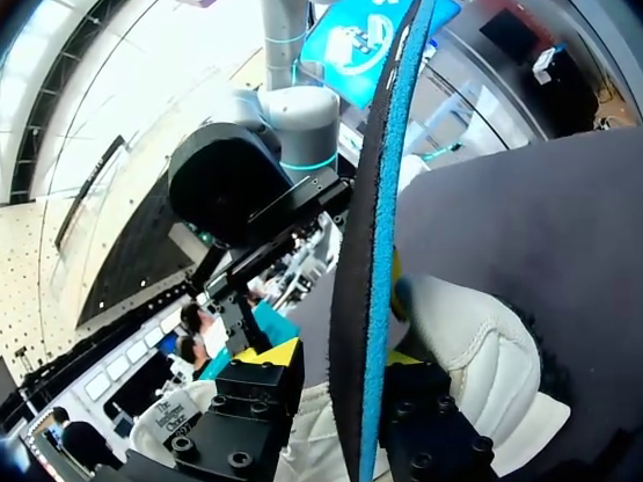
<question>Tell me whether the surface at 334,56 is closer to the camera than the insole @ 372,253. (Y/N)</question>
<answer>N</answer>
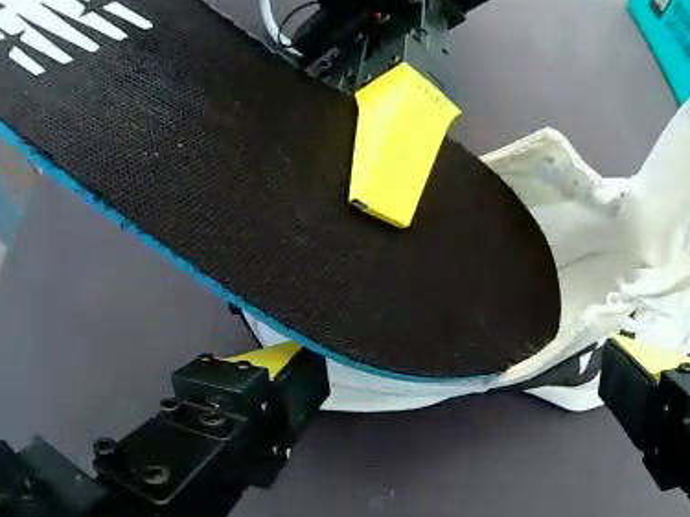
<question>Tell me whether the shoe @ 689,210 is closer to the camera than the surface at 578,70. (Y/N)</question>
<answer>Y</answer>
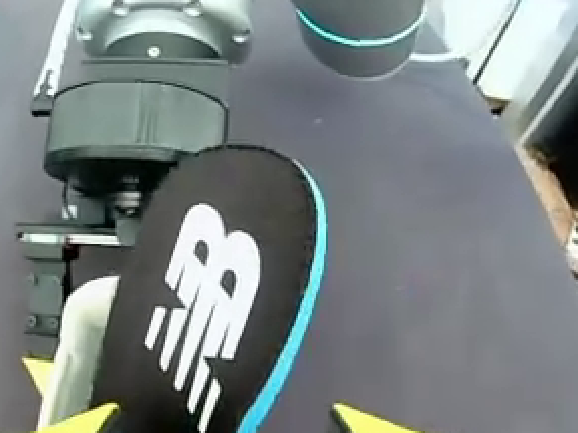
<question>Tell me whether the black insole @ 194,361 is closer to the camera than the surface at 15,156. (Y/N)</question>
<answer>Y</answer>
